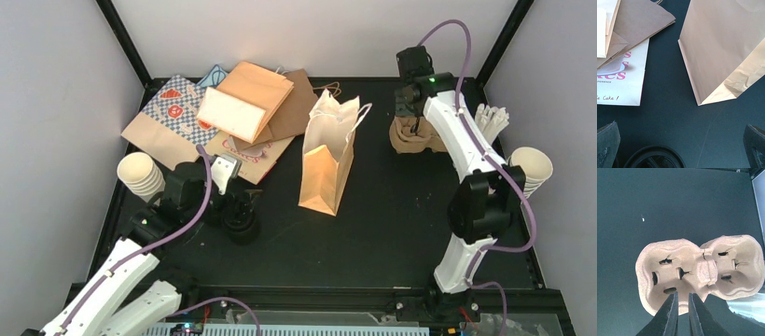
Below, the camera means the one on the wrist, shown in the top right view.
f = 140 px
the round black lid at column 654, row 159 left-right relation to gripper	left
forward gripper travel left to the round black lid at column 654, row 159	45 mm
